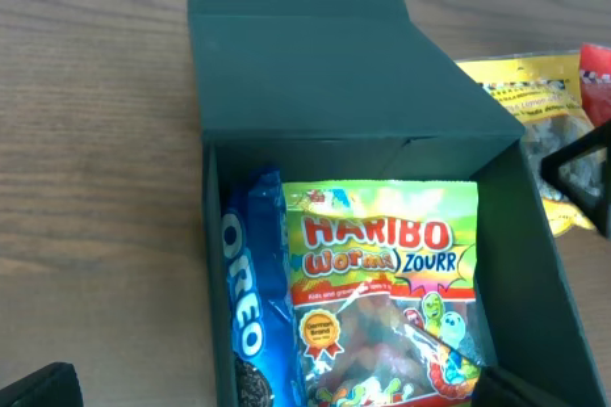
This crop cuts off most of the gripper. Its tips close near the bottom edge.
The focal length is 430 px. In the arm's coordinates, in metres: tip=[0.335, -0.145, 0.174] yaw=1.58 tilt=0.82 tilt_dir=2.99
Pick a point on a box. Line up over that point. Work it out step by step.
Box: at (338, 100)
Spot straight below the gripper: (227, 390)
Offset right in the image: about 0.063 m
Offset up in the image: about 0.173 m
Image right, in the arm's axes = (cos(yaw), sin(yaw)) = (cos(1.58), sin(1.58)) = (-0.009, 1.000)
Image up, in the arm's axes = (-sin(yaw), cos(yaw)) = (-1.000, -0.009)
Move = offset right * image right + offset up * image up = 0.063 * (-0.009, 1.000) + 0.173 * (-1.000, -0.009) = (-0.174, 0.061) m
Target = tip + move = (0.335, -0.145) + (-0.174, 0.061) = (0.161, -0.084) m
Length of the move = sqrt((-0.174)^2 + 0.061^2) = 0.184 m
Lined up already (within 0.02 m)? 0.184 >= 0.02, so no
